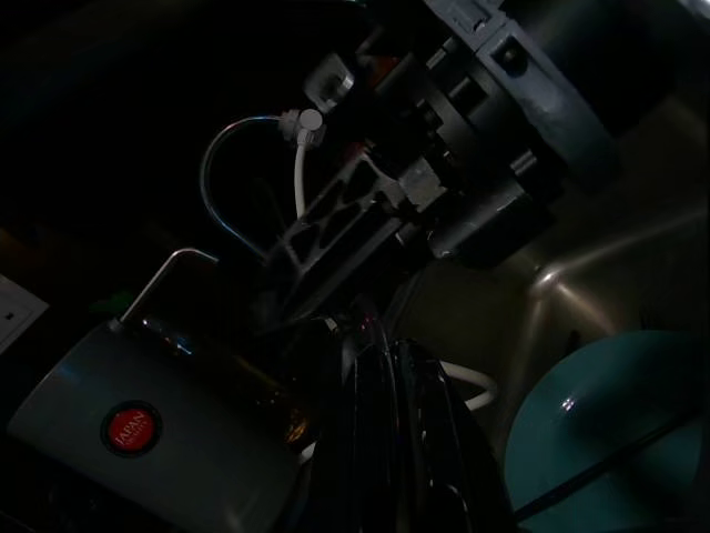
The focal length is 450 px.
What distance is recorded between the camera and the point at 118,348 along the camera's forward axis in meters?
0.402

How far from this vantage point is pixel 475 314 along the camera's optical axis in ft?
1.913

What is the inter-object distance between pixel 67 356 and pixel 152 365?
0.227ft

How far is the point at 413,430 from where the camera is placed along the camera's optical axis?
75 millimetres

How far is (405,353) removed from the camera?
9.7 cm

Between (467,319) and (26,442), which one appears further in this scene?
(467,319)

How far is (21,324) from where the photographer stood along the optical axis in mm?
481

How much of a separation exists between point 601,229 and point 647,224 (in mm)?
53

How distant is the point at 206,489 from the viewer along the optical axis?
395 millimetres

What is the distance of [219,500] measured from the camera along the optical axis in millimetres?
397

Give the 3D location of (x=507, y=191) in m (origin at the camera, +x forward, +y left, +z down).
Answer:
(0.105, -0.037, -0.018)

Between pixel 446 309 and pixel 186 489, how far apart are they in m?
0.352

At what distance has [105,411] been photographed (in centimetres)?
37.6

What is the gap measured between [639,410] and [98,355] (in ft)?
1.511

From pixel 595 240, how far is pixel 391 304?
289 mm

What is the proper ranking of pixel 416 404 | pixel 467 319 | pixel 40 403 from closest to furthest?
1. pixel 416 404
2. pixel 40 403
3. pixel 467 319

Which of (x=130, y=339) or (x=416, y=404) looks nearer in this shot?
(x=416, y=404)

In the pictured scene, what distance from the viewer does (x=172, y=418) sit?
0.396 m

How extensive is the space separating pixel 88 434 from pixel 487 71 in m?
0.414

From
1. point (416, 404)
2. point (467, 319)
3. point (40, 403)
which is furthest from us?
point (467, 319)

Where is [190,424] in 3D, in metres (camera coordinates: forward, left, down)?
(0.402, 0.146, 0.144)

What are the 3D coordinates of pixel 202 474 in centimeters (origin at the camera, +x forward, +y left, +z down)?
(39.4, 13.3, 18.7)

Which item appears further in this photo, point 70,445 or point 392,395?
point 70,445
